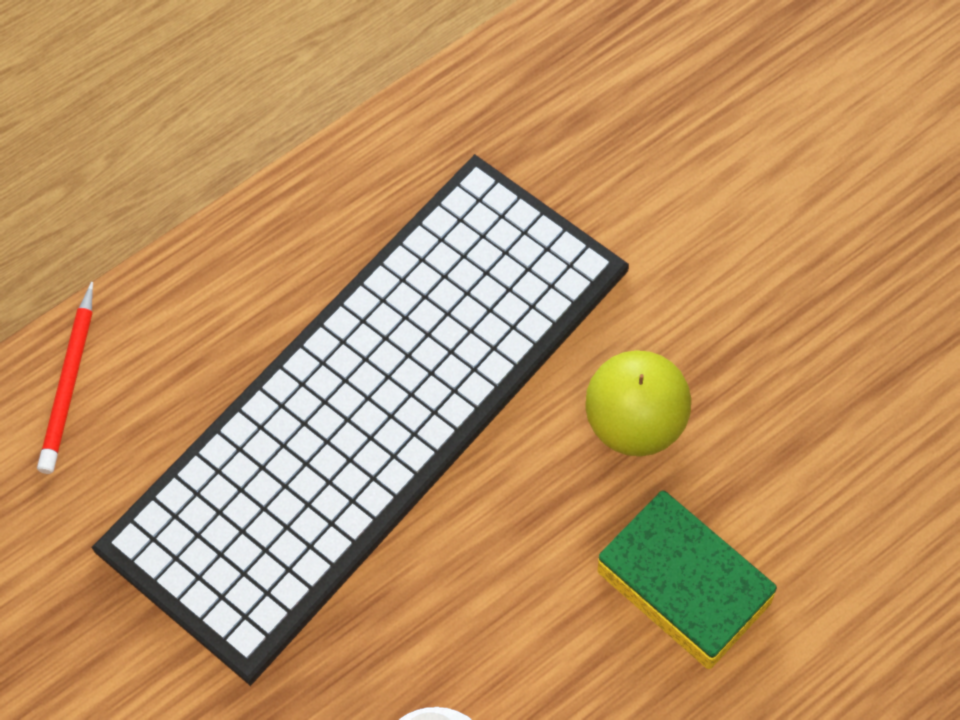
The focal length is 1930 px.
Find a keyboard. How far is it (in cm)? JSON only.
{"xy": [359, 417], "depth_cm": 118.9}
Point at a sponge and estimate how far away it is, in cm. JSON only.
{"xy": [686, 579], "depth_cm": 112.6}
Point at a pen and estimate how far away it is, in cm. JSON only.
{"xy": [66, 385], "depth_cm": 121.1}
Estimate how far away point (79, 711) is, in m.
1.131
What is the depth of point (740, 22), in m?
1.329
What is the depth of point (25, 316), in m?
2.157
